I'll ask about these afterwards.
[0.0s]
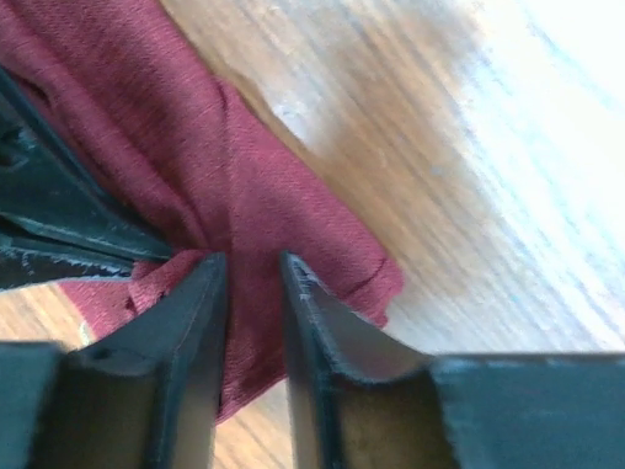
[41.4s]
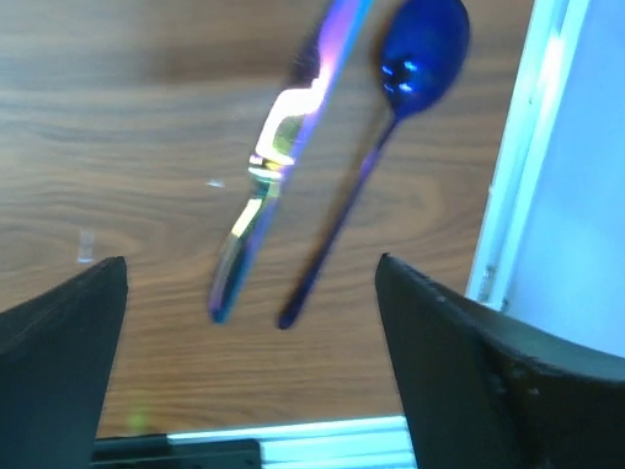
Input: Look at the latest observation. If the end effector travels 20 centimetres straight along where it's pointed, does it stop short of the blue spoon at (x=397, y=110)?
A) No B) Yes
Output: A) No
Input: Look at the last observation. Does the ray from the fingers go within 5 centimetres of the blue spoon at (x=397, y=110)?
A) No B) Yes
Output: A) No
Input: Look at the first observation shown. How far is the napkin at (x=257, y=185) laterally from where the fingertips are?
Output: Right by 0.2 centimetres.
